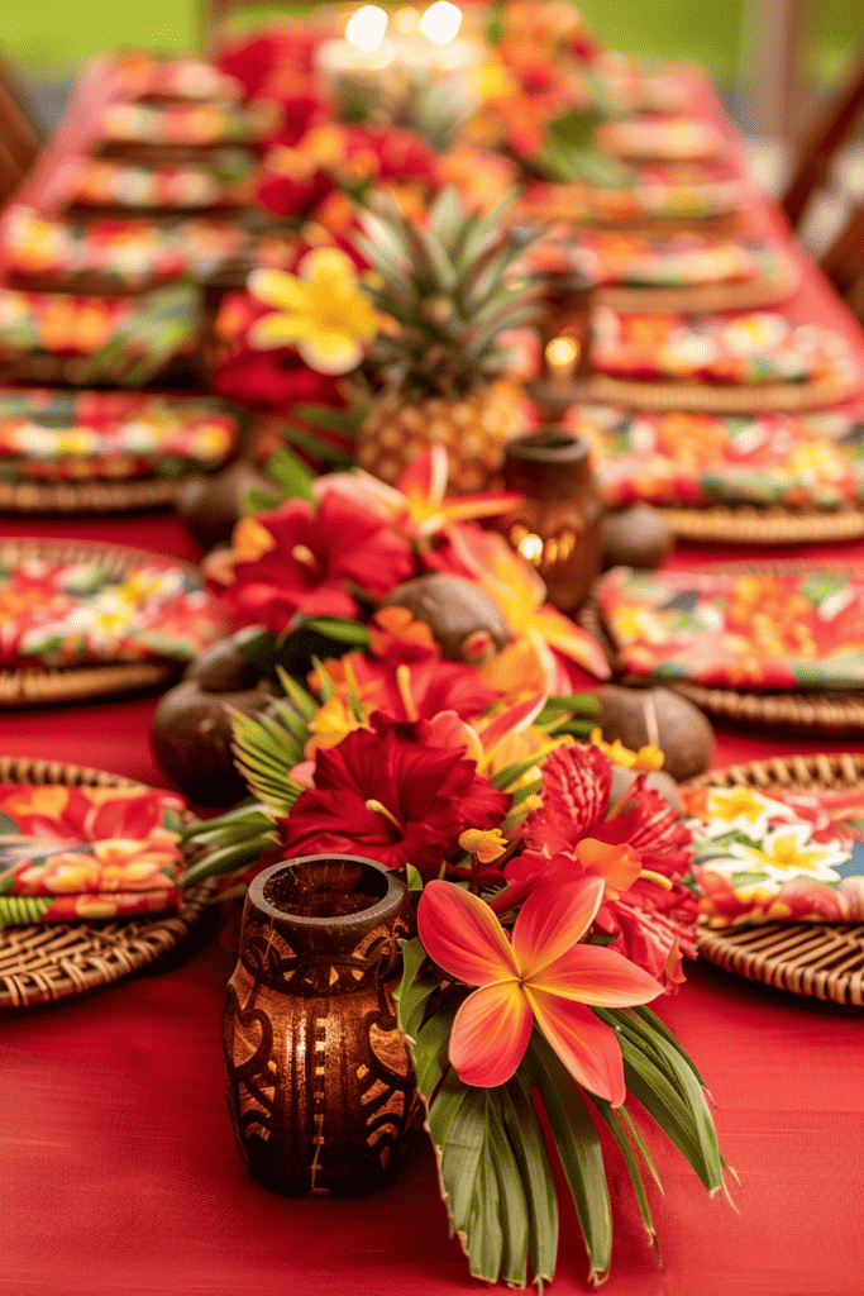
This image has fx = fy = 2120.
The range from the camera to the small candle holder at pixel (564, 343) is 1.78 meters.
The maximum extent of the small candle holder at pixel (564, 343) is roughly 0.13 meters.
